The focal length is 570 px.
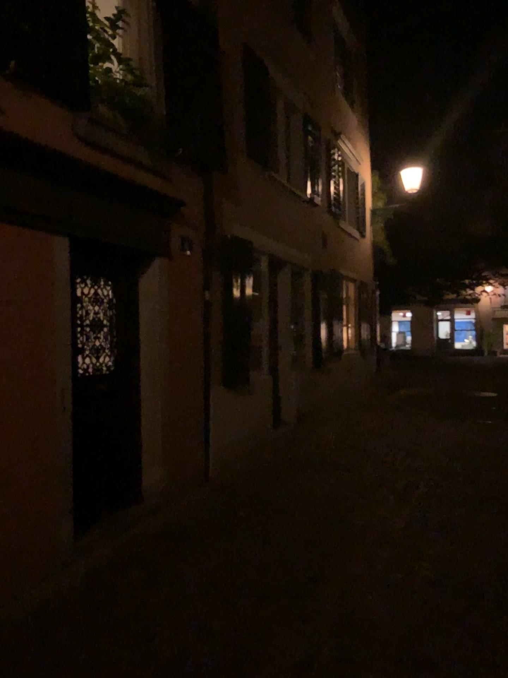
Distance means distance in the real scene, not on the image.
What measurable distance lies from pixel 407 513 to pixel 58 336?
113 inches

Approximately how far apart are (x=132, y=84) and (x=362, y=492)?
375cm

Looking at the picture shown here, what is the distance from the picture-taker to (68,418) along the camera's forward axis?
358 centimetres

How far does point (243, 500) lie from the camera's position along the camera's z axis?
4.73 meters

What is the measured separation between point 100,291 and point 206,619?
2.35 metres

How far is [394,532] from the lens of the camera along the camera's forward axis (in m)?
4.01

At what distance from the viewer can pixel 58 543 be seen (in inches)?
136

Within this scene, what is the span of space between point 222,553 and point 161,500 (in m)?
1.09

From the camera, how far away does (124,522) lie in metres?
4.18

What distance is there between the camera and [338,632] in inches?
110

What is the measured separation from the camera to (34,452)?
10.8ft

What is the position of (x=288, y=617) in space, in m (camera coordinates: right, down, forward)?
(0.18, 1.49, 2.96)

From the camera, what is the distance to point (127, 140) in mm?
4113

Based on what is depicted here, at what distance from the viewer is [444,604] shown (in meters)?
3.01

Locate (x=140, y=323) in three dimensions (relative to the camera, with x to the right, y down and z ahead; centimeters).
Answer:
(-90, -7, 452)

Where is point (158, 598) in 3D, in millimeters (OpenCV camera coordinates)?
(-525, 1486, 3168)
